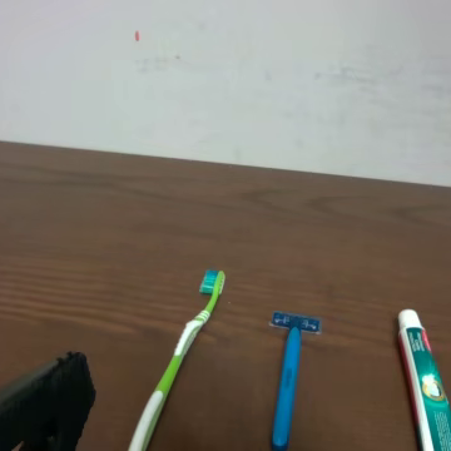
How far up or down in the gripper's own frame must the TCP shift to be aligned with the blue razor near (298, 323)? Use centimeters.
The TCP, moving up or down in the tool frame to center on the blue razor near (298, 323), needs to go 14.5 centimeters down.
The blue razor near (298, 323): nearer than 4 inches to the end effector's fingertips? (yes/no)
No.
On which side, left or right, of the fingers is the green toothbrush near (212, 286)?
Hmm, left.
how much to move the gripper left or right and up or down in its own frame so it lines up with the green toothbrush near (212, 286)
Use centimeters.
It's 5.6 centimeters to the left and 13.4 centimeters down in the gripper's frame.
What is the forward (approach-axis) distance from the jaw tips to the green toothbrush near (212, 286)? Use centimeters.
About 23.0 centimeters along the axis.
